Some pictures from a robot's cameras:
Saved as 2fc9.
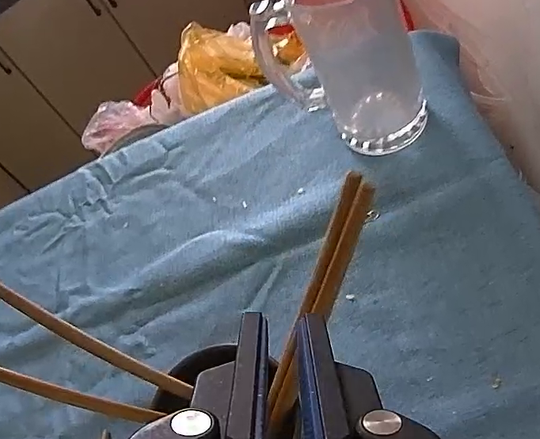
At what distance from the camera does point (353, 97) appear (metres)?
Approx. 0.362 metres.
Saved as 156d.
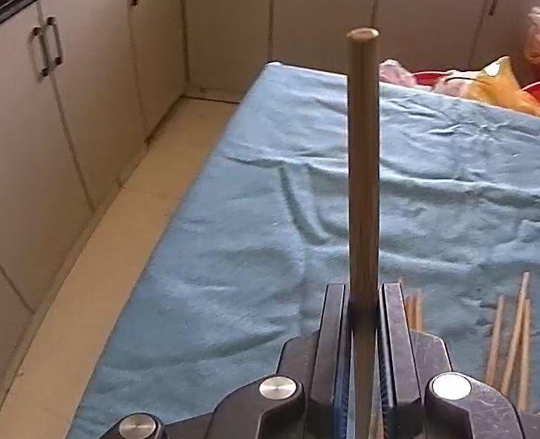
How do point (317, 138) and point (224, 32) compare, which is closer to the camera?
Point (317, 138).
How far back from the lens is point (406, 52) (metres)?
Approx. 1.471 metres.
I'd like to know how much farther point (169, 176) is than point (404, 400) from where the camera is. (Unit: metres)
Approx. 1.475 metres.
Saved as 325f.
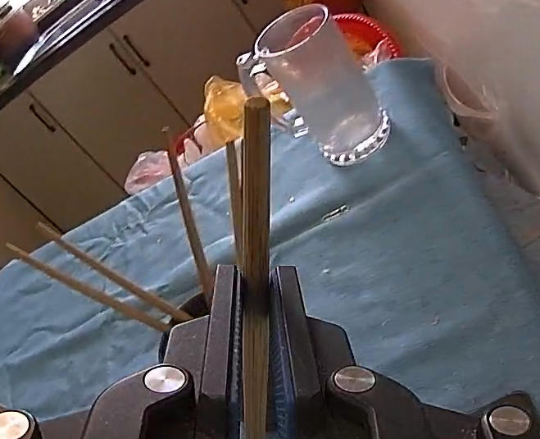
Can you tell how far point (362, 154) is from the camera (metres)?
Approx. 0.509 metres.
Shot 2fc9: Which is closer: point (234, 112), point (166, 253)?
Point (166, 253).
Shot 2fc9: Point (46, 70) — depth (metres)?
Approx. 1.372 metres.
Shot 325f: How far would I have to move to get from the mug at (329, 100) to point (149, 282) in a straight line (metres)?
Approx. 0.283 metres.
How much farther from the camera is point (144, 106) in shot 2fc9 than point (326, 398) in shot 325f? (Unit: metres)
0.834 metres.
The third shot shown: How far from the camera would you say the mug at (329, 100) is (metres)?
Approx. 0.467 metres.
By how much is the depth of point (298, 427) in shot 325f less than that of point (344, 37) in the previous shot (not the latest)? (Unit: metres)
1.428 metres.
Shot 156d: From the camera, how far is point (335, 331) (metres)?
Approx. 0.101 metres.
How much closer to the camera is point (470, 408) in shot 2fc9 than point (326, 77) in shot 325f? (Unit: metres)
0.187 metres.
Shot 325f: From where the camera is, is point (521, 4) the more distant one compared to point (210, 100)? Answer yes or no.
No.
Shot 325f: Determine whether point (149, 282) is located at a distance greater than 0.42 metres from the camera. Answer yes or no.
Yes.
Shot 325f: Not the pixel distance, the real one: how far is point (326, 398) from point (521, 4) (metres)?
Approx. 0.405 metres.
